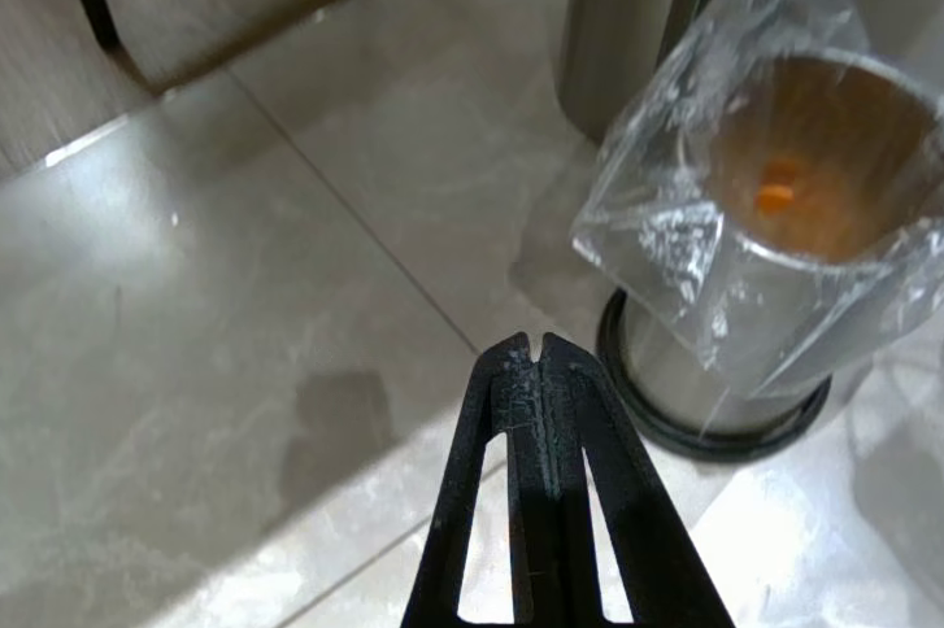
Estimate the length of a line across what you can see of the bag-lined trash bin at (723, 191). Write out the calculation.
True size ≈ 23.3 cm
Edge pixels: (635, 102), (877, 347)
Size in the image = √((877 - 635)² + (347 - 102)²) = 344 px
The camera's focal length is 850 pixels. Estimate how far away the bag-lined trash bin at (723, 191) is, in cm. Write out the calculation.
Distance from the camera = focal length · true size / size in the image = 850 · 23.3 / 344 = 57.6 cm
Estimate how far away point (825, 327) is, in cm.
54.3
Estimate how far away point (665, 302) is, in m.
0.59
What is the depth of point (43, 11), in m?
1.13
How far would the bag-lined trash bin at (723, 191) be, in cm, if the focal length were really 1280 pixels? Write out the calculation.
Distance from the camera = focal length · true size / size in the image = 1280 · 23.3 / 344 = 86.7 cm
